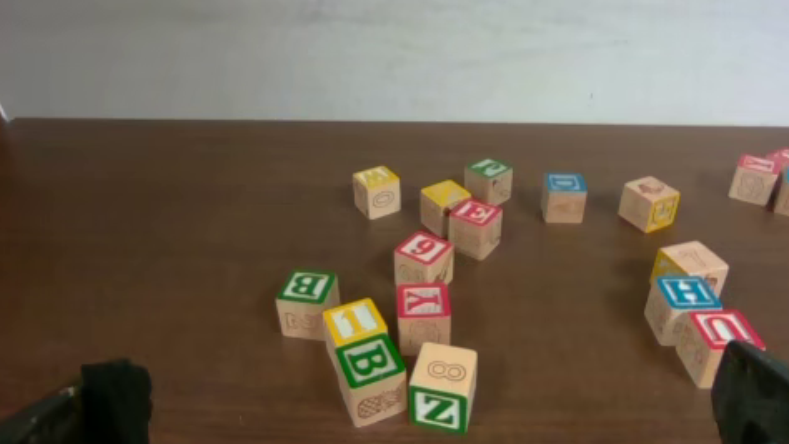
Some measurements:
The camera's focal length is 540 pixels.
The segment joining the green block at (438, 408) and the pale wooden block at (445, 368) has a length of 2 cm.
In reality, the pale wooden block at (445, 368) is 3 cm wide.
